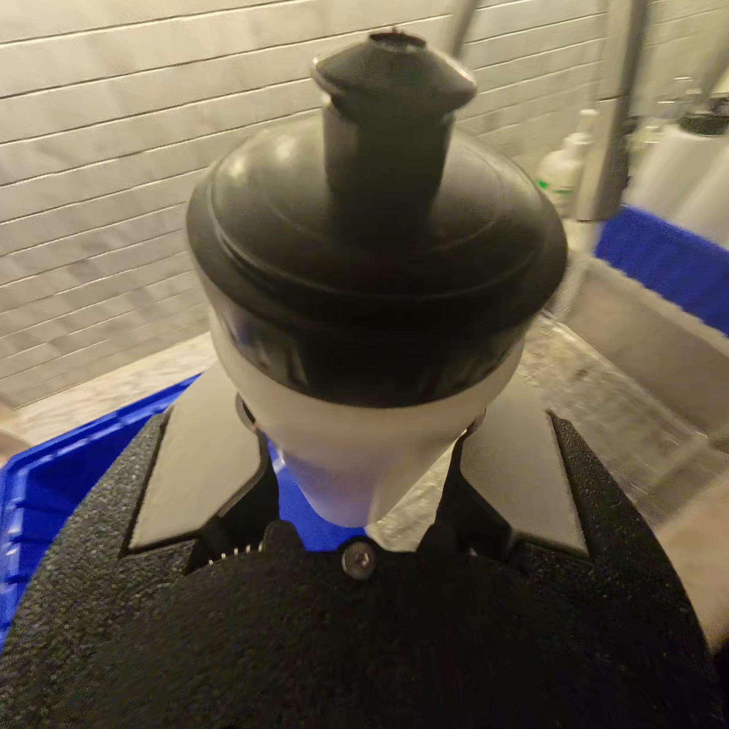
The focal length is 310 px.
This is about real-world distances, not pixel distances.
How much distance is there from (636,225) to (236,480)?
67.0 cm

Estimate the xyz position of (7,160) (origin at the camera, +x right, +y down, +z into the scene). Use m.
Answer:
(-0.323, -0.184, 0.276)

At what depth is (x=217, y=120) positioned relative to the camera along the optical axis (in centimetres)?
32.8

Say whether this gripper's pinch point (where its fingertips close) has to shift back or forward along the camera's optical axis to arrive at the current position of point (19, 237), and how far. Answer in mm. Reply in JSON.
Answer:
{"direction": "forward", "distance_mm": 163}

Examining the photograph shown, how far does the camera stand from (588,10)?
43.9 centimetres

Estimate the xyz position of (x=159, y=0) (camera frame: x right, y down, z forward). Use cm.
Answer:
(-17.2, -30.4, 25.6)

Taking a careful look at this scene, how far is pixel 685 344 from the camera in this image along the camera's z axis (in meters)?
0.50

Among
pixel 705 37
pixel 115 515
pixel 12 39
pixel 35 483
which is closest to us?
pixel 115 515

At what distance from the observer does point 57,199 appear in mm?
310

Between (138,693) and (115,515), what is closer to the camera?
(138,693)

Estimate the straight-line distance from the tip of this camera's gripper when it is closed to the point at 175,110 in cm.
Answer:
34.3

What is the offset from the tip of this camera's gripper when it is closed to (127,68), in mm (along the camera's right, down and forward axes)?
(-212, -250, 120)

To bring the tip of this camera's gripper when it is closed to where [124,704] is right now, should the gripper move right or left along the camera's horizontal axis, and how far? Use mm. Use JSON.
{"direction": "left", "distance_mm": 30}

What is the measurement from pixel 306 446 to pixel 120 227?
0.43 m

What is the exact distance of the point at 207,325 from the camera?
503mm

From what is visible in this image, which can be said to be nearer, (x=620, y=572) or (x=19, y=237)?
(x=620, y=572)

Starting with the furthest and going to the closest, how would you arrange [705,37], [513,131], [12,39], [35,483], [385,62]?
[705,37], [513,131], [35,483], [12,39], [385,62]

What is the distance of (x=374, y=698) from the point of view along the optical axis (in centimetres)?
3.8

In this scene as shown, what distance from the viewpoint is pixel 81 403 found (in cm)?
44.3

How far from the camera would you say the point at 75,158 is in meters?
0.30

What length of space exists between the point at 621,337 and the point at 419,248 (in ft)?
2.38

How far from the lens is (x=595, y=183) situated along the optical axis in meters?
0.25

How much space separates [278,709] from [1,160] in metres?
0.45

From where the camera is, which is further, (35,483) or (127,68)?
(35,483)

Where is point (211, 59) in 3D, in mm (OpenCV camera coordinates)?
(-147, -294, 295)

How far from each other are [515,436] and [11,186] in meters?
0.47

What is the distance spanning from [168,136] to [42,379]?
0.38m
